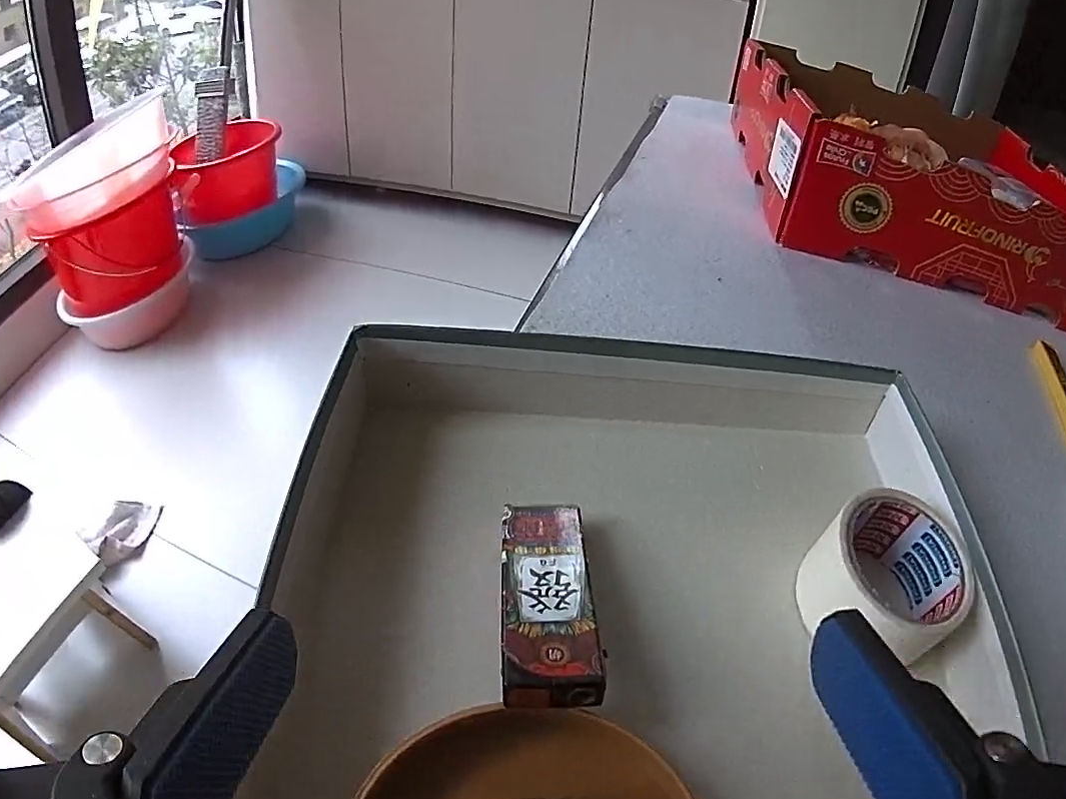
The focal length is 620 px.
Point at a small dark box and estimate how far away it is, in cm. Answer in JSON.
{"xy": [554, 663], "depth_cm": 13.3}
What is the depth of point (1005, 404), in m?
0.270
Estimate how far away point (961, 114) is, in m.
0.685
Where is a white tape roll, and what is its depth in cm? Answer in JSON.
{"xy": [887, 559], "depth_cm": 18.9}
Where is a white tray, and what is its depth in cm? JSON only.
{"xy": [704, 468], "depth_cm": 21.4}
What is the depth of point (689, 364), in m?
0.207
